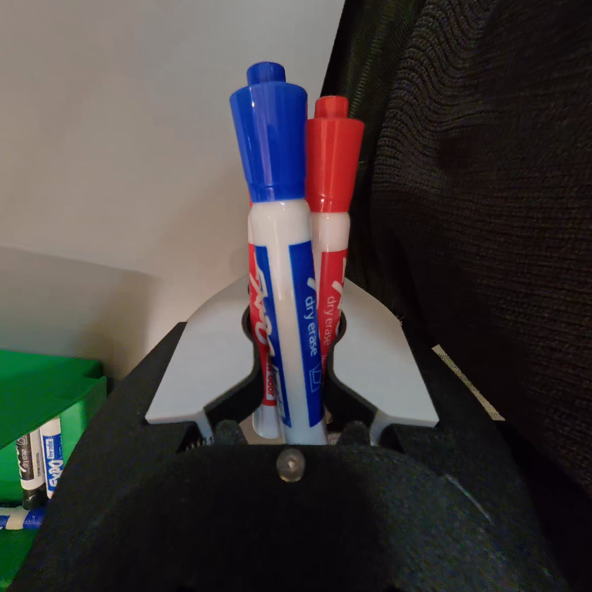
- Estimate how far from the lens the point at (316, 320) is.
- Approximately 3.1 in.
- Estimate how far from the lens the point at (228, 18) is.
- Approximately 5.8 in.
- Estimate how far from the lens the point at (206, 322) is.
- Approximately 3.7 in.
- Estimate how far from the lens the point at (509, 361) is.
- Approximately 5.2 in.
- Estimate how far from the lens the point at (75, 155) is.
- Approximately 6.4 in.
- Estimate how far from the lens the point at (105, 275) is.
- Approximately 7.4 in.
